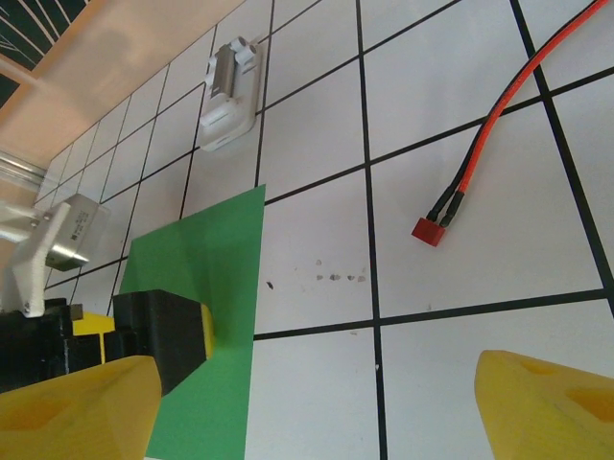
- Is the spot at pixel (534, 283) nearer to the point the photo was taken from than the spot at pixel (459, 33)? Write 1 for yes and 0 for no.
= 1
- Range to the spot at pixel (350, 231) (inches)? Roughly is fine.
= 9
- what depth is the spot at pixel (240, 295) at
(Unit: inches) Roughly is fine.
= 11
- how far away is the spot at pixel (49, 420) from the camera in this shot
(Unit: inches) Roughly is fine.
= 3
